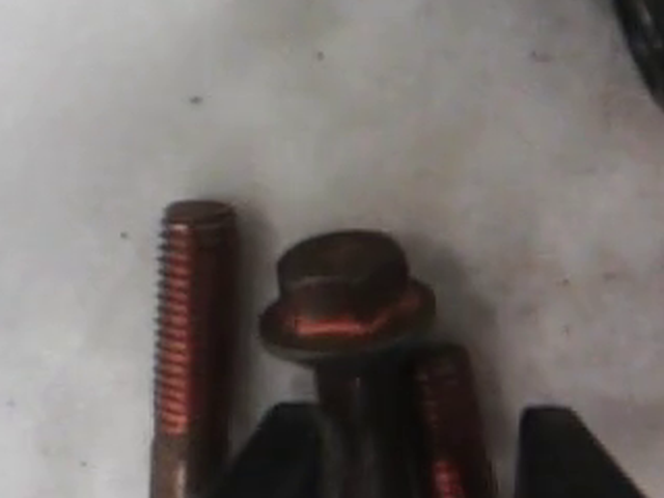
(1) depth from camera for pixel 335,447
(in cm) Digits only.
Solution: 11.9
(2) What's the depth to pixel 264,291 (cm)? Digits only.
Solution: 12.7
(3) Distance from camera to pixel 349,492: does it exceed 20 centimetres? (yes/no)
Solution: no
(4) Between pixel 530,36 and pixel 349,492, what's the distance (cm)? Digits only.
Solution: 5.7
